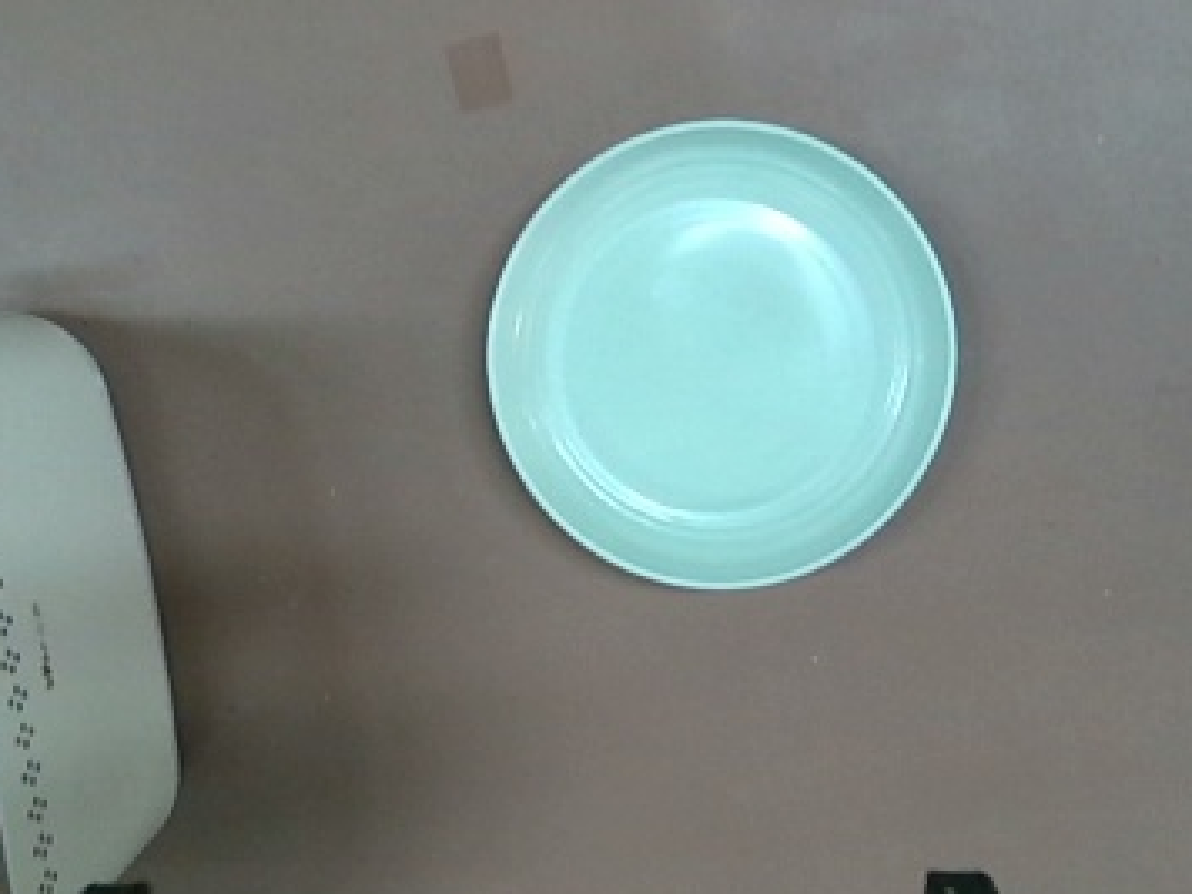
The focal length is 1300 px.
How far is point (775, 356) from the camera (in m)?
0.57
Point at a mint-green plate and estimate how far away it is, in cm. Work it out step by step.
Position in the image: (721, 336)
Edge pixels: (487, 354), (955, 354)
Span in the image = 955 − 487 = 468 px
Actual span ≈ 20.0 cm
Depth = focal length × actual span / span in the image = 1300 × 20.0 / 468 = 55.6 cm
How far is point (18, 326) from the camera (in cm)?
52.5
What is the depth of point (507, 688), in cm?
59.0
